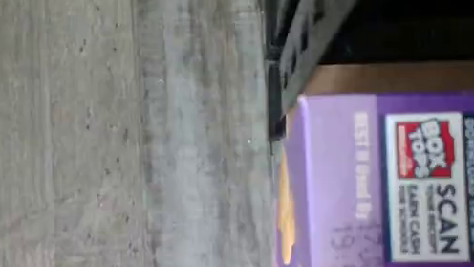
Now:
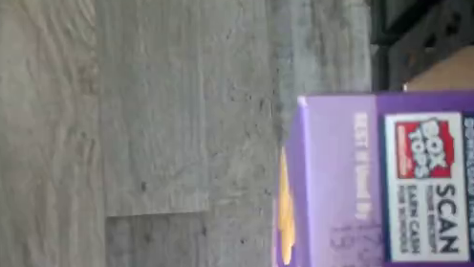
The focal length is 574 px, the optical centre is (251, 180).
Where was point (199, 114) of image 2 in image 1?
[43, 147]
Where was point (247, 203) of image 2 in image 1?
[106, 261]
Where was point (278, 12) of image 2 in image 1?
[147, 18]
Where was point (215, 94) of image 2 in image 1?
[65, 121]
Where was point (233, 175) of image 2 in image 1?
[87, 226]
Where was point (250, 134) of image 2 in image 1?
[111, 172]
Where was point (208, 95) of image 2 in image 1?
[56, 123]
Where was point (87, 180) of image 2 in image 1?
out of view
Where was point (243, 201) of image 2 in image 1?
[100, 258]
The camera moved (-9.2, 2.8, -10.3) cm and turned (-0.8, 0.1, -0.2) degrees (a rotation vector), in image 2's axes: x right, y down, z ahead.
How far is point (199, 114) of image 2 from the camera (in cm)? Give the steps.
Same point in image 1: (43, 147)
Lens distortion: small
Corrected for the turn = (43, 147) rotated by (0.8, -0.1, 0.2) degrees = (42, 138)
Disparity in x = 42 − 199 = -157 px
Pixels from centre = 42 − 251 = -209 px
Depth = (focal length × move right − pixels from centre × move ahead) ÷ disparity = (574 × (-9.2) − (-209) × (-10.3)) ÷ (-157) = (-5280.8 − 2152.7) ÷ (-157) = -7433.5 ÷ (-157) = 47.3 cm
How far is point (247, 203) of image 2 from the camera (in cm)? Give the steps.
Same point in image 1: (106, 261)
Lens distortion: small
Corrected for the turn = (106, 261) rotated by (0.8, -0.1, 0.2) degrees = (105, 252)
Disparity in x = 105 − 247 = -142 px
Pixels from centre = 105 − 251 = -146 px
Depth = (focal length × move right − pixels from centre × move ahead) ÷ disparity = (574 × (-9.2) − (-146) × (-10.3)) ÷ (-142) = (-5280.8 − 1503.8) ÷ (-142) = -6784.6 ÷ (-142) = 47.8 cm
